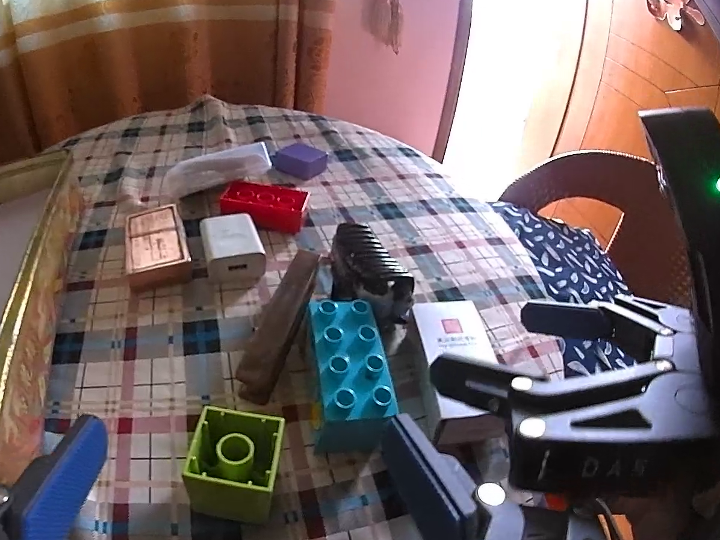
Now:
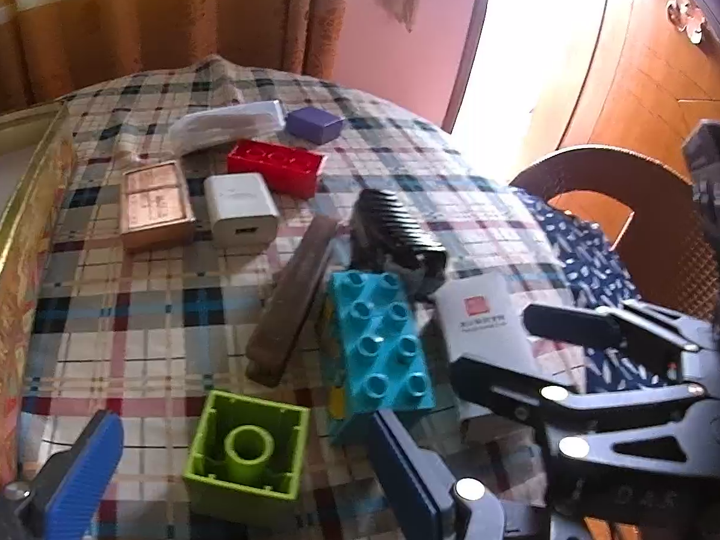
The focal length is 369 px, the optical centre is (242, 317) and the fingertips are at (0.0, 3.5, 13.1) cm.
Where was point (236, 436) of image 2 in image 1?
[224, 442]
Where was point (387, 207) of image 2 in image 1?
[361, 239]
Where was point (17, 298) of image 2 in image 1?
[38, 333]
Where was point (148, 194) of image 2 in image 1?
[150, 237]
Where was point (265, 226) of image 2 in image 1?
[255, 262]
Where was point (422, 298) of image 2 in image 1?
[397, 319]
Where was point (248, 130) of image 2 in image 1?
[239, 172]
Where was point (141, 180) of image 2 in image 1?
[142, 224]
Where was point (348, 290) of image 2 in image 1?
[322, 317]
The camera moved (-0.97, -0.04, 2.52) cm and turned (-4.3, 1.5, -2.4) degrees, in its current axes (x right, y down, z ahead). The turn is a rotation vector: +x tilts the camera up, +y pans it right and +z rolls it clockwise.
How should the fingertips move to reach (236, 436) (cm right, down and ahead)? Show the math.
Match in image 1: (224, 442)
Lens distortion: small
Without the rotation = (224, 442) rotated by (4.3, -1.5, 2.4) degrees = (210, 411)
Parallax in x = 210 - 236 = -26 px
Pixels from centre = 210 - 242 = -32 px
Depth = (focal length · move right - pixels from centre · move ahead) / parallax = (369 · (-0.97) - (-32) · 2.52) / (-26) = (-357.93 - (-80.64)) / (-26) = -277.29 / (-26) = 10.7 cm
Right of the camera ≈ -0.2 cm
Down from the camera ≈ 3.6 cm
From the fingertips = (right, down, depth) - fingertips = (-0.2, 3.6, 10.7) - (0.0, 3.5, 13.1) = (-0.2, 0.1, -2.4) cm
Would the fingertips close on that exact spot? yes
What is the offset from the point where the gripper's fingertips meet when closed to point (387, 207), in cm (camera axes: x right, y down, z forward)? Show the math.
Match in image 1: (361, 239)
Lens distortion: too large to triangulate
Depth by eye ≈ 18.0 cm
Right of the camera ≈ 7.8 cm
Down from the camera ≈ -5.9 cm
From the fingertips = (right, down, depth) - fingertips = (7.8, -5.9, 18.0) - (0.0, 3.5, 13.1) = (7.8, -9.4, 4.9) cm
Would the fingertips close on that exact spot? no
